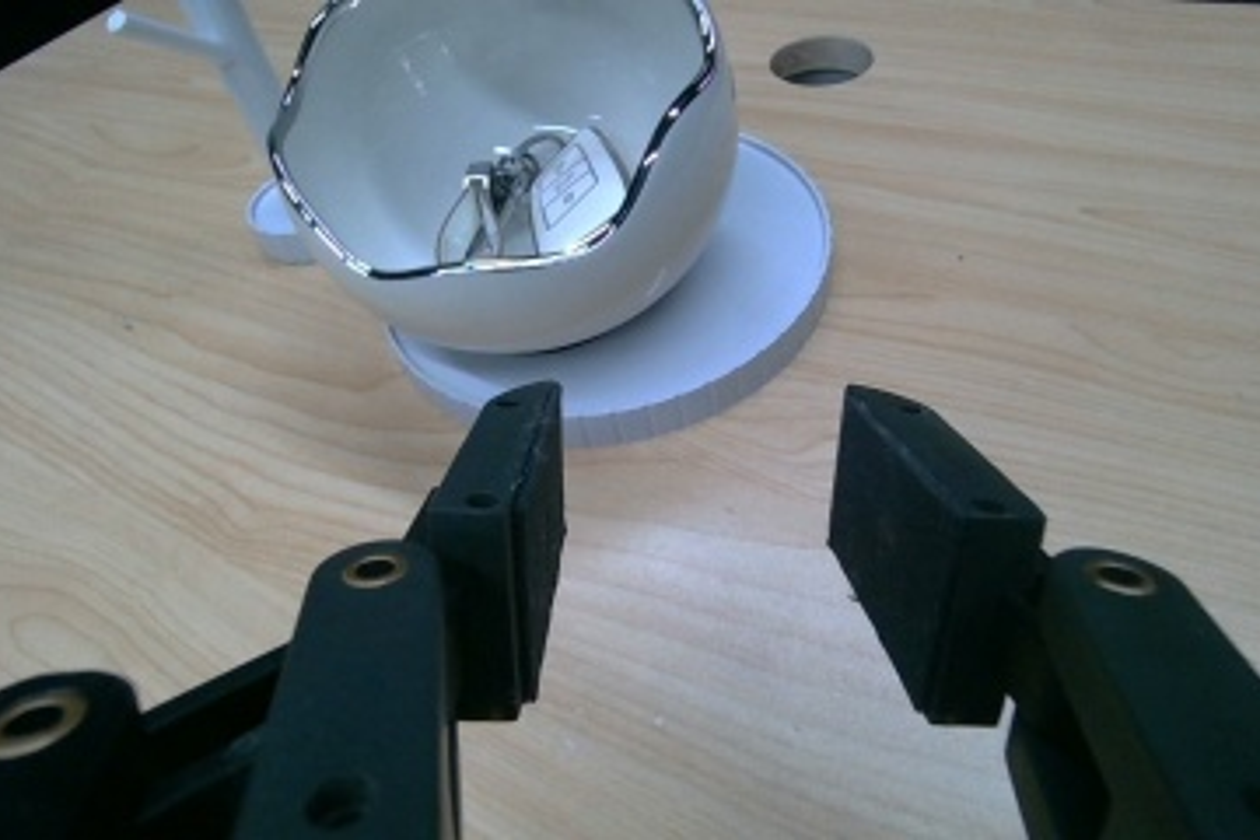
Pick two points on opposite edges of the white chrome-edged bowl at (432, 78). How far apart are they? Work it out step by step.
True span ≈ 12.4 cm
Edges: (278, 176), (729, 176)
Span in pixels = 729 − 278 = 451 px
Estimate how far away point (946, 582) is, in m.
0.076
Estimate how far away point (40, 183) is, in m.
0.415
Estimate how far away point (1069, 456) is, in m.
0.215
